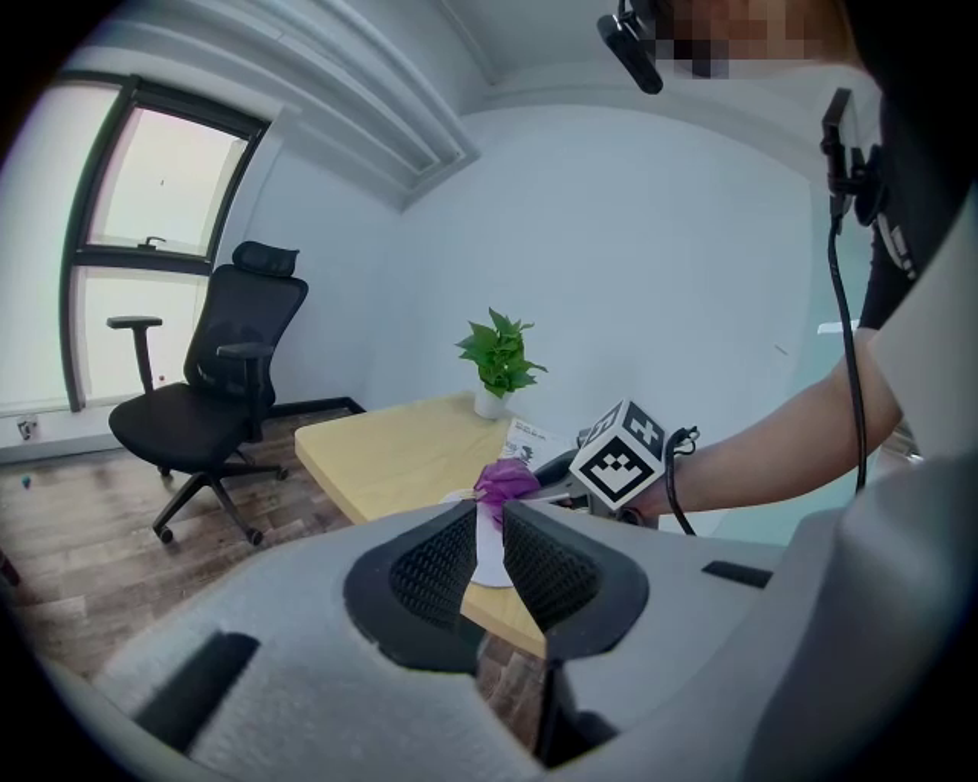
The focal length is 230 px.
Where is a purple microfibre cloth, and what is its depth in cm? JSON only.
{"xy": [508, 478], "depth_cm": 29.2}
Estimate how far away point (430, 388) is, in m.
1.406
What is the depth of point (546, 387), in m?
1.084
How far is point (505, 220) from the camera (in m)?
1.097
